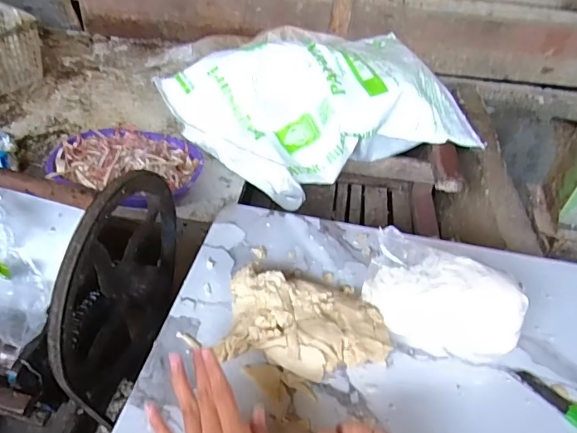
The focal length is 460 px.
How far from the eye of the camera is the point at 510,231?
98.9 centimetres

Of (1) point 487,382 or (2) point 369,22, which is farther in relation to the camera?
(2) point 369,22

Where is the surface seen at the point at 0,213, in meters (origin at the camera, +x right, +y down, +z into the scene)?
(-0.328, -0.003, 0.515)

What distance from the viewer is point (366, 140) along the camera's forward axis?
1028 mm

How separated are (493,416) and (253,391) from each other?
0.756 ft

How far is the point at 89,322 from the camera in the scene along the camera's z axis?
484 mm

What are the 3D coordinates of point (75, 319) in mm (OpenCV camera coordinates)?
(-224, 109, 480)

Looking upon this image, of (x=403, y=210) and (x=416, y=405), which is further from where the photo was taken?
(x=403, y=210)

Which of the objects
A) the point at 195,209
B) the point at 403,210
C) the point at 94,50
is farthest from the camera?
the point at 94,50

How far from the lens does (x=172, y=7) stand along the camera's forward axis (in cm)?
145.8

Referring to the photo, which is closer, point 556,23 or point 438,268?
point 438,268

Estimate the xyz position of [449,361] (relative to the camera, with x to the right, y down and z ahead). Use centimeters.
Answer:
(16.9, 15.2, 48.7)

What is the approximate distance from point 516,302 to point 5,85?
50.09 inches

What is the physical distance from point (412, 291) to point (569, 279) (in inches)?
8.99

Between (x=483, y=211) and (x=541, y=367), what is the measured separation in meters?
0.640

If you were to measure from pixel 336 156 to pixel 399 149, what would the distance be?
0.185 metres

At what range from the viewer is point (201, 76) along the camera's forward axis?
1030 millimetres

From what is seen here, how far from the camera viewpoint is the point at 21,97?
1.184 m

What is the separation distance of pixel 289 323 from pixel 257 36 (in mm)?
1211

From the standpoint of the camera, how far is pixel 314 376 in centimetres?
44.6

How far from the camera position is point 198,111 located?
102.5 cm

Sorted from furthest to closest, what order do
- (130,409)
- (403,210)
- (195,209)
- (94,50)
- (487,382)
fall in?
(94,50) > (403,210) > (195,209) > (487,382) > (130,409)

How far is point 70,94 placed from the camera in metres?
1.226
